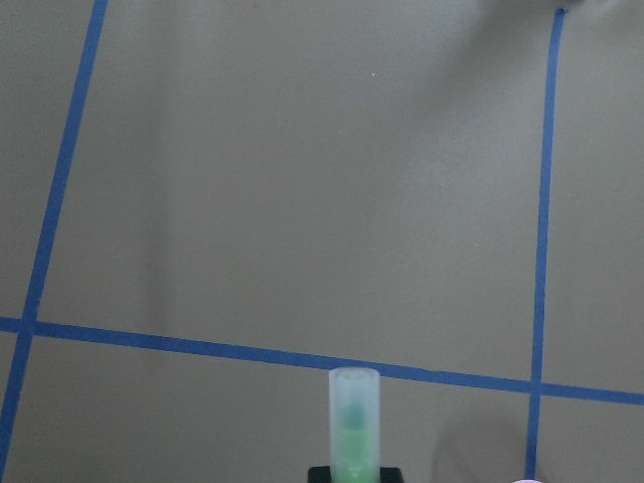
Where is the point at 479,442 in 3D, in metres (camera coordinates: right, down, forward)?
(0.129, 0.163, 0.383)

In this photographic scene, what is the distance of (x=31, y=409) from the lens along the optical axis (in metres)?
0.328

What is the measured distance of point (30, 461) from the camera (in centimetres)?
32.4

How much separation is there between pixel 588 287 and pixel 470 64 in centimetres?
22.7

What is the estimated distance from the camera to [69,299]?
34.1 cm

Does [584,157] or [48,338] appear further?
[584,157]

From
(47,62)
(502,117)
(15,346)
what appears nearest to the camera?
(15,346)

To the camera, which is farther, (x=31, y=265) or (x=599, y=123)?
(x=599, y=123)

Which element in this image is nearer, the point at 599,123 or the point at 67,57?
the point at 67,57

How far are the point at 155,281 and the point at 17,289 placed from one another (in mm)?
95

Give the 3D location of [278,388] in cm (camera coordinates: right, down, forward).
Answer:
(-3.4, 11.2, 36.0)

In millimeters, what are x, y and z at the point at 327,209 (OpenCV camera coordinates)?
(5, -28, 384)

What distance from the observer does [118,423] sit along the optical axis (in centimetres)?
33.7

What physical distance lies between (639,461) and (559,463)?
79 mm

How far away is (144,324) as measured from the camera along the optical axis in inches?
13.70

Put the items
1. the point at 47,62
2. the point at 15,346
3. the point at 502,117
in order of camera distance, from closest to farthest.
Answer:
1. the point at 15,346
2. the point at 47,62
3. the point at 502,117

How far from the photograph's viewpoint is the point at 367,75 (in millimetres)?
404

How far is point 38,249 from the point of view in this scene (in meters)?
0.342

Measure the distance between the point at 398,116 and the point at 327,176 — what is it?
0.278ft

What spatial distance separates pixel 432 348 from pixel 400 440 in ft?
0.251

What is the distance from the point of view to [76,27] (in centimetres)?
36.6

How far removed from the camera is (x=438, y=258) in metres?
0.396

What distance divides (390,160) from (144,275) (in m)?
0.220
